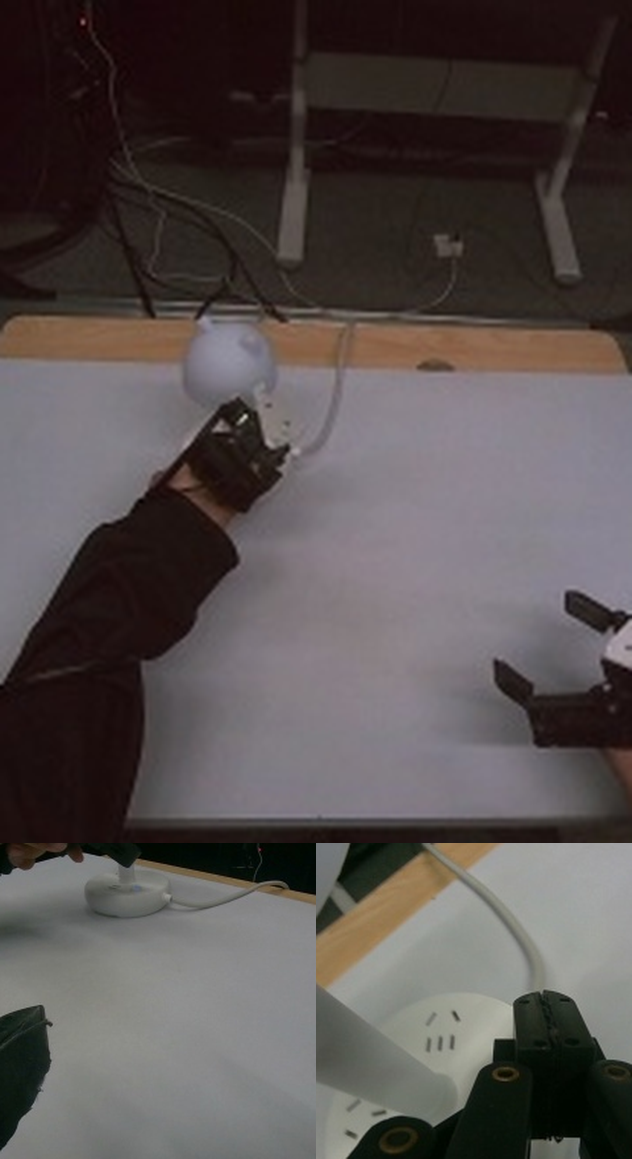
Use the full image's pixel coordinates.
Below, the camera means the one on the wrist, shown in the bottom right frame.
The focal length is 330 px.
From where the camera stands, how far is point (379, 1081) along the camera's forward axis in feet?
0.363

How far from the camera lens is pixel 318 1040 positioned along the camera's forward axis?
0.088 m

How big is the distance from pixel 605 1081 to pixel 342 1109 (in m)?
0.140

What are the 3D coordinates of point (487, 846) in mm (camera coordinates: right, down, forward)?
(13, -137, 298)

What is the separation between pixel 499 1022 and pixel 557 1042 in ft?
0.272

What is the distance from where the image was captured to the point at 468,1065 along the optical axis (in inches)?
6.11

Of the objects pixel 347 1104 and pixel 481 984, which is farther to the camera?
pixel 481 984

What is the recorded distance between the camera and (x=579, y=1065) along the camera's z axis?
0.076 metres

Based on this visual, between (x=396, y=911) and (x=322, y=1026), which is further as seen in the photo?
(x=396, y=911)

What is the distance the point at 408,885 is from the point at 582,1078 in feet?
0.965

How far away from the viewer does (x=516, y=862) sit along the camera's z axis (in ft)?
0.854

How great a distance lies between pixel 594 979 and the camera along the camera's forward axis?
185 mm

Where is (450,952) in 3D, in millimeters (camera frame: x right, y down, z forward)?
(-15, -34, 238)

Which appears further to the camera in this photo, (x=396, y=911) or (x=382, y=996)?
(x=396, y=911)

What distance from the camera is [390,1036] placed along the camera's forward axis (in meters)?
0.181

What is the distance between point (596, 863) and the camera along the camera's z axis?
9.03 inches

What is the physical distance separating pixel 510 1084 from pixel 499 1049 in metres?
0.023
